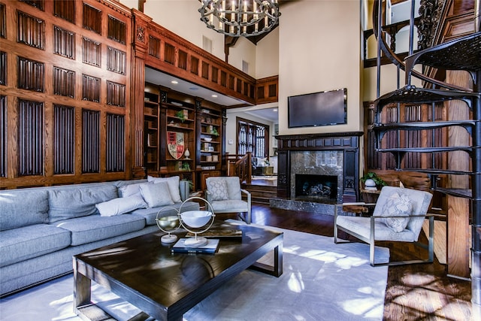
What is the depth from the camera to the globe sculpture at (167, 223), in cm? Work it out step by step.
Edge pixels: (164, 206), (171, 243)
True size across the view: about 33.7 cm
Size in pixels = sqrt((171 - 164)^2 + (243 - 206)^2) = 38 px
Focal length: about 250 px
Distance = focal length * true size / size in pixels = 250 * 33.7 / 38 = 221.7 cm
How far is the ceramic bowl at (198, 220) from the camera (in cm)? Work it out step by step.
Edge pixels: (180, 216), (212, 216)
True size across the view: about 26.0 cm
Size in pixels = 212 - 180 = 32 px
Distance = focal length * true size / size in pixels = 250 * 26.0 / 32 = 203.1 cm
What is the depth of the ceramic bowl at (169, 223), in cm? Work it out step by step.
Edge pixels: (157, 223), (179, 223)
True size across the view: about 19.7 cm
Size in pixels = 179 - 157 = 22 px
Distance = focal length * true size / size in pixels = 250 * 19.7 / 22 = 223.9 cm
